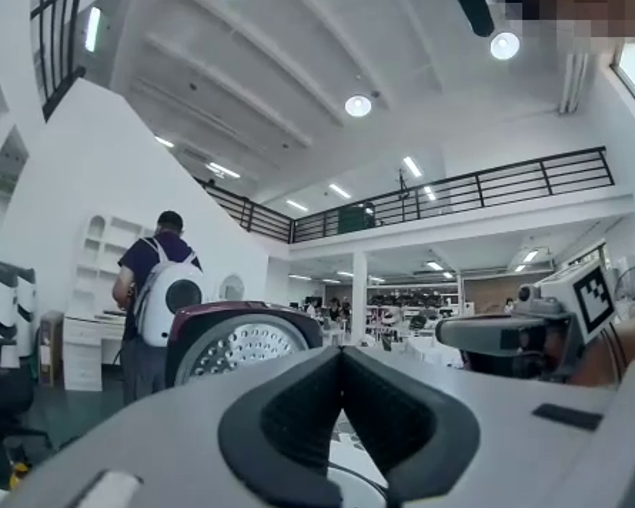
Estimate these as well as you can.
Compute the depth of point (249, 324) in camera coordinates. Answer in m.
About 0.321 m.
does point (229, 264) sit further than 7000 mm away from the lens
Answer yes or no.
No.
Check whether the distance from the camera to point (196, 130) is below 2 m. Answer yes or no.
No.
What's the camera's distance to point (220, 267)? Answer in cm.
About 329.6 cm.
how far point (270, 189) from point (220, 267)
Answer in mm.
About 5591 mm.
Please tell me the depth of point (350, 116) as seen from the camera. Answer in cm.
About 555.7 cm.
